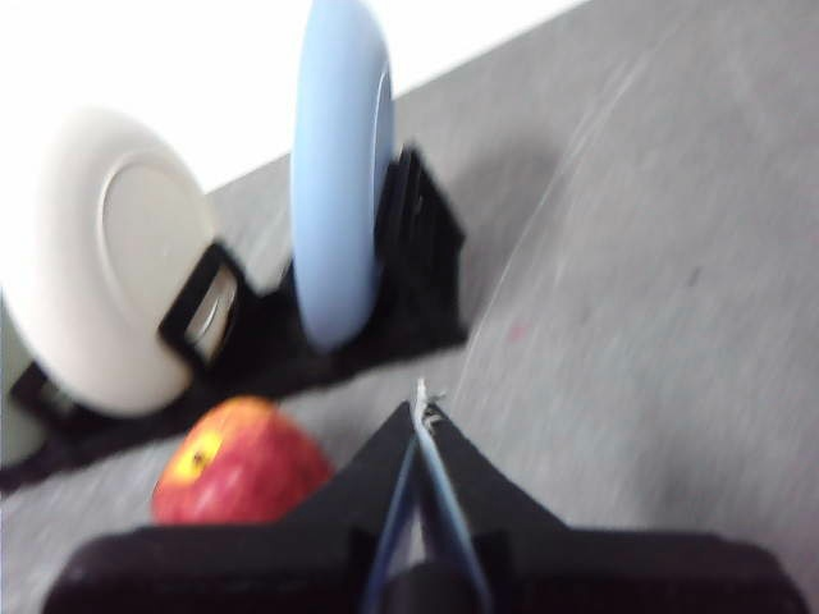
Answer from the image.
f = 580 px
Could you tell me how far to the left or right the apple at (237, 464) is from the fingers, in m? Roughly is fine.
Just about 0.08 m left.
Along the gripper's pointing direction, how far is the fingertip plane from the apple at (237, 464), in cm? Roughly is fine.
8 cm forward.
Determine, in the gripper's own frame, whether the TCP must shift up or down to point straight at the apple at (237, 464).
Go down.
